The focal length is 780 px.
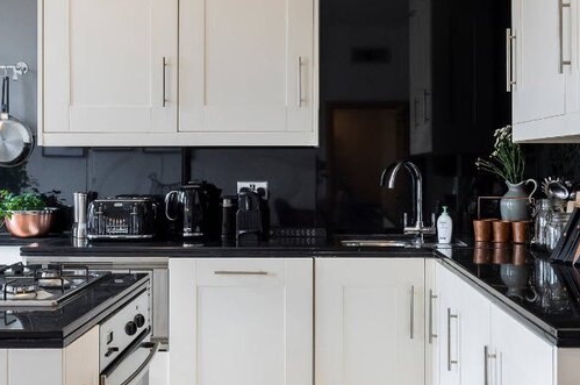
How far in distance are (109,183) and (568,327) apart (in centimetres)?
258

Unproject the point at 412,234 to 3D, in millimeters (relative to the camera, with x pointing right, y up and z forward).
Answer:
(570, -193, 3642)

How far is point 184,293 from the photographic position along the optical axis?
3.18 meters

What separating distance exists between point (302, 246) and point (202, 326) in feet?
1.69

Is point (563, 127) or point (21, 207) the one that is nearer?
point (563, 127)

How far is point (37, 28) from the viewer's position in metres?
3.47

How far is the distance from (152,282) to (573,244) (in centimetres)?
163

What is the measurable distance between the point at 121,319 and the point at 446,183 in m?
2.05

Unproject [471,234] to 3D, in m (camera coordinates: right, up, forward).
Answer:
(0.86, -0.20, 3.71)

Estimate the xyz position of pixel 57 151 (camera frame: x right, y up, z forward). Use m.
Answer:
(-1.10, 0.20, 3.74)

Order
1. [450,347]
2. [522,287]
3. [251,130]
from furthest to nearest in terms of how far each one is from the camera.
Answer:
[251,130], [450,347], [522,287]

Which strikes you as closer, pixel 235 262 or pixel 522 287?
pixel 522 287

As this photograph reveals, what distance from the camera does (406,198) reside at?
3.71 metres

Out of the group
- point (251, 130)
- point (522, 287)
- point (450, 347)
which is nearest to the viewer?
point (522, 287)

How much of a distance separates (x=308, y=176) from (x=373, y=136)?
0.36 m

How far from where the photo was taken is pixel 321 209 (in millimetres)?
3725

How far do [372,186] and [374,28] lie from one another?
75 cm

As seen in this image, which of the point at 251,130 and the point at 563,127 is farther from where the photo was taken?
the point at 251,130

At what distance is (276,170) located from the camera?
3.73m

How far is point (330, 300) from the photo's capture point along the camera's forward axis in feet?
10.4

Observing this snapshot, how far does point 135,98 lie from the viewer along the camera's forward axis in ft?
11.1

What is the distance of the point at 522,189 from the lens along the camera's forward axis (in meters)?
3.43

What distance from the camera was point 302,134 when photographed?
3359 millimetres
